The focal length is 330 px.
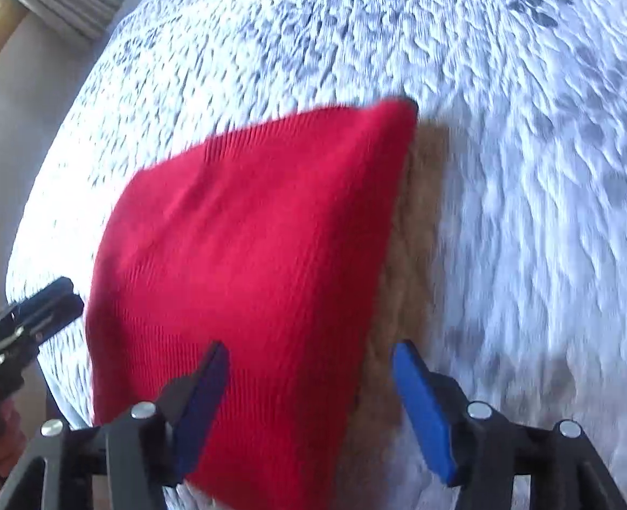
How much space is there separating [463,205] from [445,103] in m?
0.088

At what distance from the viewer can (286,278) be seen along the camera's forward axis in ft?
0.581

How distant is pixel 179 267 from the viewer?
0.225 metres

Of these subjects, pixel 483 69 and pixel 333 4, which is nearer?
pixel 483 69

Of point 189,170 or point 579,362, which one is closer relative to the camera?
point 579,362

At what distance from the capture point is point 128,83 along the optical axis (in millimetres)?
450

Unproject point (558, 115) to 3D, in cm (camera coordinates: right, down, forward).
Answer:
(17.6, -10.2, 17.4)

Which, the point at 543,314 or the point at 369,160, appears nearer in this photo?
the point at 543,314

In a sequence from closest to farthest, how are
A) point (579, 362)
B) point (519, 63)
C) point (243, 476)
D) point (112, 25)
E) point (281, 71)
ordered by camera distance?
point (579, 362)
point (243, 476)
point (519, 63)
point (281, 71)
point (112, 25)

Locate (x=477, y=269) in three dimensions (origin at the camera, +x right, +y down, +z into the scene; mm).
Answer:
(97, 8, 178)

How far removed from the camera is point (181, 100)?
1.183 feet

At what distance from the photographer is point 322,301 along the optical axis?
0.171m

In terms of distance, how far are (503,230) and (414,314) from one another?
0.076m

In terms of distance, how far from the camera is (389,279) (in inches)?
7.87

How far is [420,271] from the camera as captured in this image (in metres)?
0.194

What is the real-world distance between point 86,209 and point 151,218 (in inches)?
8.33

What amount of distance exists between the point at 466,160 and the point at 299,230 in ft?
0.403

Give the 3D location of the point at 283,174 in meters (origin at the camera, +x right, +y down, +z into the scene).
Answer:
(-0.020, -0.055, 0.221)

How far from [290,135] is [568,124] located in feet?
0.676

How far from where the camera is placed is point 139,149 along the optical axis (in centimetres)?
36.4

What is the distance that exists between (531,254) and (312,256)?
12.9cm

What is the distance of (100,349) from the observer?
23.4 cm

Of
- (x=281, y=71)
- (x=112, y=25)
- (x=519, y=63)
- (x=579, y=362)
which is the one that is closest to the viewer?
(x=579, y=362)
